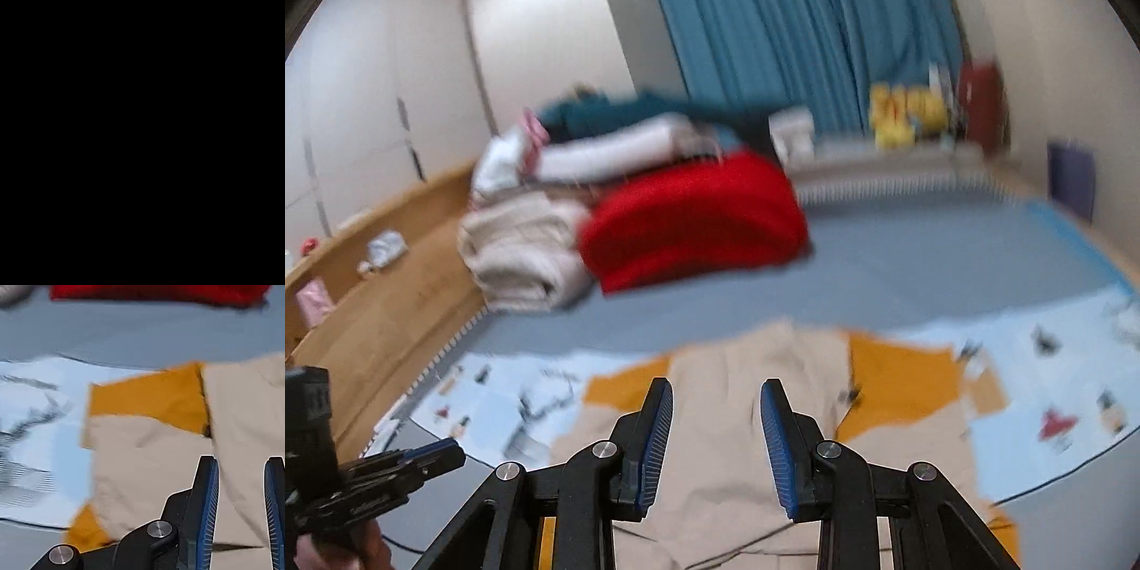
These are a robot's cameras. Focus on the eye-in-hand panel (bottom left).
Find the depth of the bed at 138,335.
655 mm

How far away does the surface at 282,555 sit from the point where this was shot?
67 mm

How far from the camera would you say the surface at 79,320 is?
689 mm

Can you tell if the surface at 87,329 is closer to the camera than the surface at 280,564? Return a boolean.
false

